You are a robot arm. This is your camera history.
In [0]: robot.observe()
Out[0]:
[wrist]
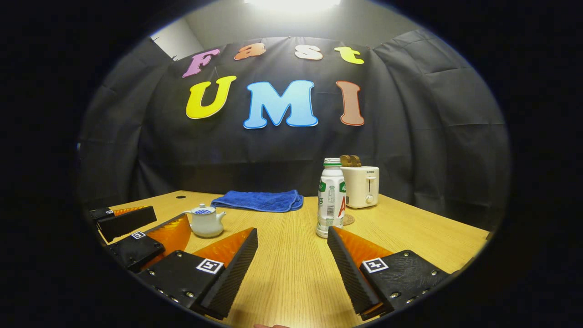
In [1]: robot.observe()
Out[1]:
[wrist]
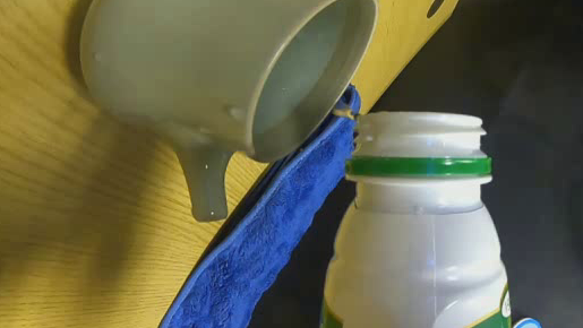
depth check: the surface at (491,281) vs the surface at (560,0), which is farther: The surface at (560,0)
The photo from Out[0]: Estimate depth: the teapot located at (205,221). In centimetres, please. 25.0 cm
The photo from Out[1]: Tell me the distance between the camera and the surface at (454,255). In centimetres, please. 7.5 cm
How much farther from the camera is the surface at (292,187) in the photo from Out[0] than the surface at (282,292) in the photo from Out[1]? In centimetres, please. 18.0 cm
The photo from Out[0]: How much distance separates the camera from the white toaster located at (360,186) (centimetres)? 44.1 cm
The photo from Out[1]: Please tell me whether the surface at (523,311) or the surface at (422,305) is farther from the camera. The surface at (523,311)
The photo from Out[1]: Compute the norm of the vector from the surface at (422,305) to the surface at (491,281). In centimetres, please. 2.0 cm
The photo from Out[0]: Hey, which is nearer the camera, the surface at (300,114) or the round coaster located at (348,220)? The round coaster located at (348,220)
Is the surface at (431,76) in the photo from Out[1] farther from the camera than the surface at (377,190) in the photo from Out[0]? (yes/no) Yes
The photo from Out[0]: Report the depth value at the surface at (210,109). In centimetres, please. 61.4 cm
